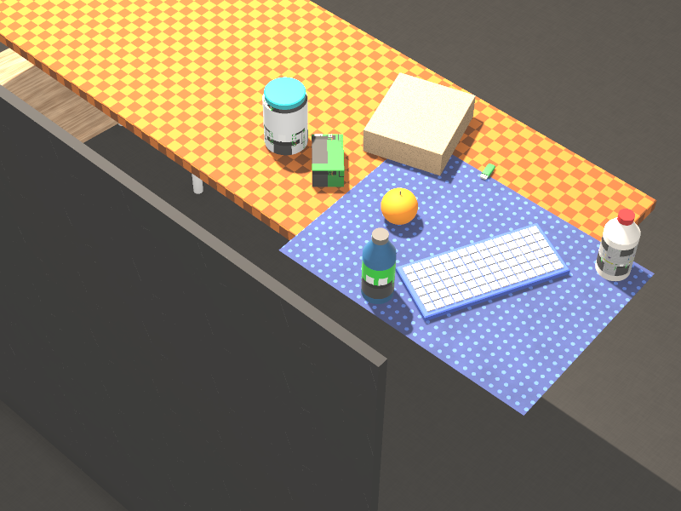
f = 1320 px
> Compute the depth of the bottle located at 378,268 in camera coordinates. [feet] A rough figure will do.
About 8 feet.
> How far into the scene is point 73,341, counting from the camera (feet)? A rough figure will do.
About 9 feet.
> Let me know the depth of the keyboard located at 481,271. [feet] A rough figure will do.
About 8 feet.
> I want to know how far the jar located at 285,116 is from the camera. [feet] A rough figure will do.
About 9 feet.
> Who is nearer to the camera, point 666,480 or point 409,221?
Point 409,221.
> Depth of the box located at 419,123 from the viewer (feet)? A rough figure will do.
About 9 feet.
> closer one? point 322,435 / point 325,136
Point 322,435.
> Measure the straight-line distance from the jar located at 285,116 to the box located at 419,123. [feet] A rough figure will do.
About 1 foot.
